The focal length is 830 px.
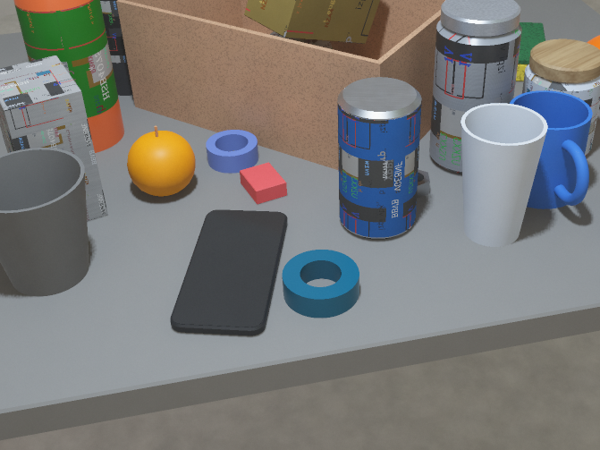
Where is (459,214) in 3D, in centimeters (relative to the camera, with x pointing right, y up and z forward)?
(13.9, 0.9, 72.7)

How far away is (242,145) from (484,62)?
0.819 ft

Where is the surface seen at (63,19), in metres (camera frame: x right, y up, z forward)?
(-0.212, 0.184, 0.749)

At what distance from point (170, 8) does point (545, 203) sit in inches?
17.72

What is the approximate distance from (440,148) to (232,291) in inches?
9.94

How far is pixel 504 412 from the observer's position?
1.525 meters

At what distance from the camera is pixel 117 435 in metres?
1.522

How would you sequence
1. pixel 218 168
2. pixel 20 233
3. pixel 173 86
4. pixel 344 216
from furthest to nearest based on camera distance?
pixel 173 86 → pixel 218 168 → pixel 344 216 → pixel 20 233

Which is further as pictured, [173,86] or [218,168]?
[173,86]

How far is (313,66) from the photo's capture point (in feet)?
2.434

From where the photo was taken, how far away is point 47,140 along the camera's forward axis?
26.88 inches

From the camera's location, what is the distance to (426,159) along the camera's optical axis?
800 millimetres

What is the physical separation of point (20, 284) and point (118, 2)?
326 millimetres

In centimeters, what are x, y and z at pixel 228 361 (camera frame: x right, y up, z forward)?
(-5.1, -9.7, 59.7)

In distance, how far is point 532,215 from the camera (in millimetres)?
722

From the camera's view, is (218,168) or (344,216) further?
(218,168)

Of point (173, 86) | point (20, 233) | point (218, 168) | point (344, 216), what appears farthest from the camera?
point (173, 86)

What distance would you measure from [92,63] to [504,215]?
15.95 inches

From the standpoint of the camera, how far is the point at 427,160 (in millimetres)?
799

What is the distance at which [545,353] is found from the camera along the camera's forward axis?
5.377ft

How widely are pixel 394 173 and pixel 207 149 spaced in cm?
21.3

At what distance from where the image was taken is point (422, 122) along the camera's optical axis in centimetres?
82.1

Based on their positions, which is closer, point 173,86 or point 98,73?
point 98,73
